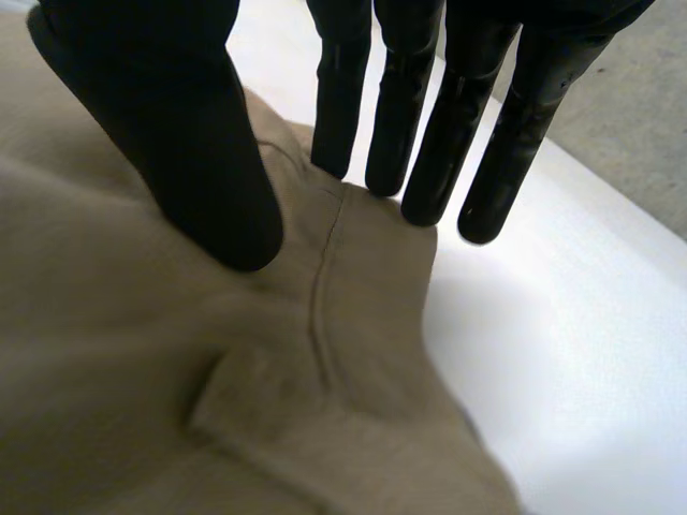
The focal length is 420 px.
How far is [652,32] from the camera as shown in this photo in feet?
1.59

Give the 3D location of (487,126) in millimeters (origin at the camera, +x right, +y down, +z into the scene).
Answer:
(172, -148, 488)

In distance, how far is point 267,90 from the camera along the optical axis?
0.962 ft

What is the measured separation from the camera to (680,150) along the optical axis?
1.514 ft

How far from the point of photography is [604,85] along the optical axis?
1.721 feet

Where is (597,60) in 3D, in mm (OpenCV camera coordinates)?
(327, -246, 531)

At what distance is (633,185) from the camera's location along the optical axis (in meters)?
0.50

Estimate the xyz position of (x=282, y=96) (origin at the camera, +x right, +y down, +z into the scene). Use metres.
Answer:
(-0.040, -0.111, 0.296)

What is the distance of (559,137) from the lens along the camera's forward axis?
1.875ft

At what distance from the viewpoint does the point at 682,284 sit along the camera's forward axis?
33.3 cm

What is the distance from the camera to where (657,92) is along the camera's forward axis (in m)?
0.48

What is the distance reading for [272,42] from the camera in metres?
0.39
